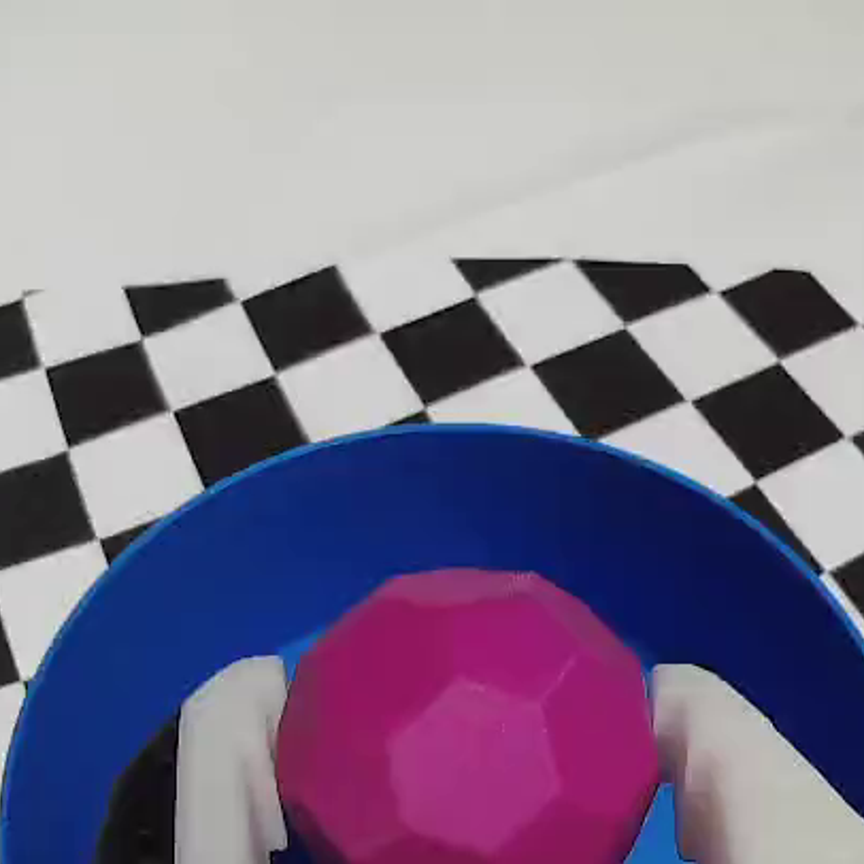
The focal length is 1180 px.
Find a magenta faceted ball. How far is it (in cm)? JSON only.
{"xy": [469, 750], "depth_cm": 10.0}
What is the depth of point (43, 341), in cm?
20.2
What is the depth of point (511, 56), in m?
0.256
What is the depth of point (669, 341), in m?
0.205
